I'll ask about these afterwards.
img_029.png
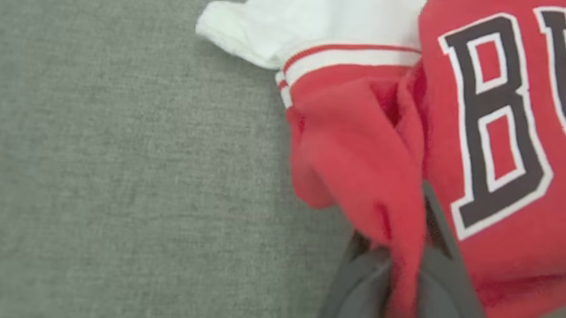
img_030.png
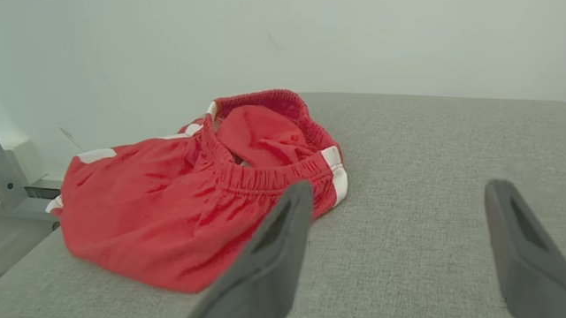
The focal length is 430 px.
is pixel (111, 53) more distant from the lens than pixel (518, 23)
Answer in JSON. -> {"answer": true}
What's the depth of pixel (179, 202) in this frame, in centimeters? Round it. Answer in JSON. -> {"answer_cm": 31}
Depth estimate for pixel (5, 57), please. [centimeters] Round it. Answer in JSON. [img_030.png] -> {"answer_cm": 90}
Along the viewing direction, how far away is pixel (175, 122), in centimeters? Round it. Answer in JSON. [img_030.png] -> {"answer_cm": 83}
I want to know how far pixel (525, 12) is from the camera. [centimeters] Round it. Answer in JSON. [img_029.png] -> {"answer_cm": 13}
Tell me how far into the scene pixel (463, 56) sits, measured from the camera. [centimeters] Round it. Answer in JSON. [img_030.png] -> {"answer_cm": 60}
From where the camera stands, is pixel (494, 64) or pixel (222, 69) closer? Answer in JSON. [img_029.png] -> {"answer": "pixel (494, 64)"}
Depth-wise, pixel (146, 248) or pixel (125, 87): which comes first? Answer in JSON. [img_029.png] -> {"answer": "pixel (146, 248)"}
